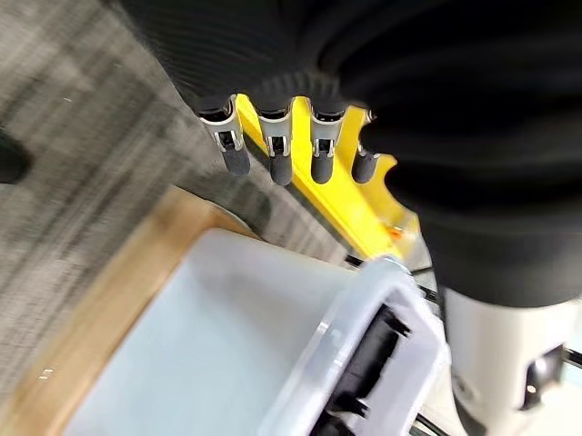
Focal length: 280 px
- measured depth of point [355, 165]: 16 centimetres.
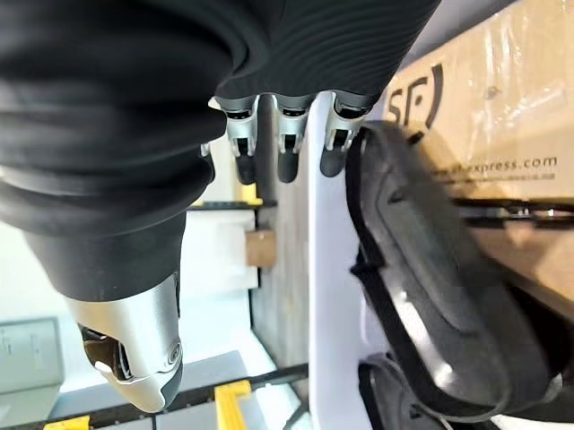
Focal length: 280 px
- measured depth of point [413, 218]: 25 centimetres.
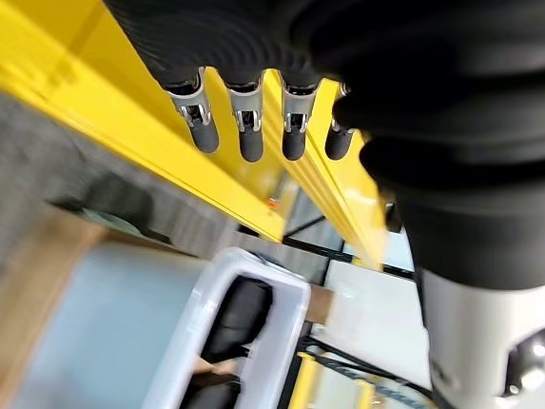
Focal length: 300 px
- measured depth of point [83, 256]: 51 centimetres.
